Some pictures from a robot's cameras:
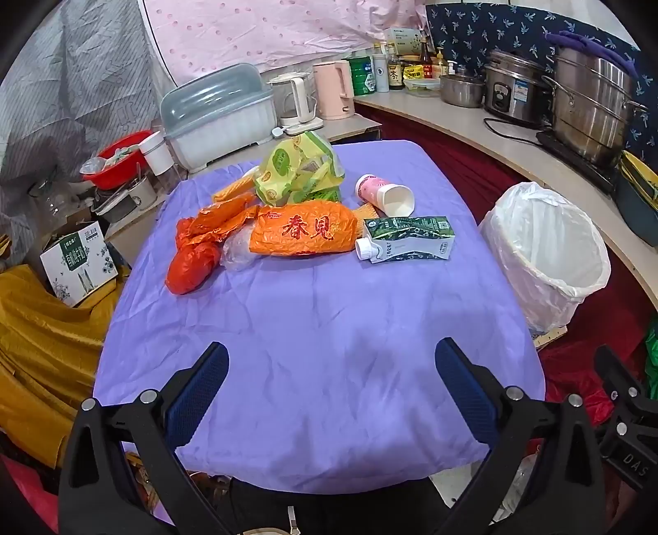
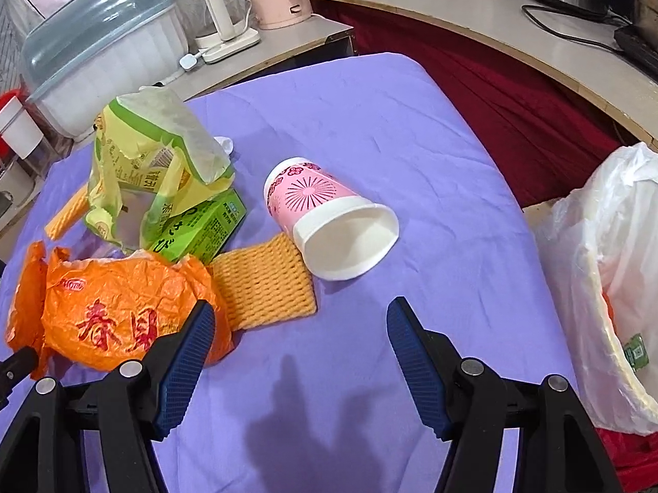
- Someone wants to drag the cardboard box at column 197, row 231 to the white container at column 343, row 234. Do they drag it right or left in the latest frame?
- right
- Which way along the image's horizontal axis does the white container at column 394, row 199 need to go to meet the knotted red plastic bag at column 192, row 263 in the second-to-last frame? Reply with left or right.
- left
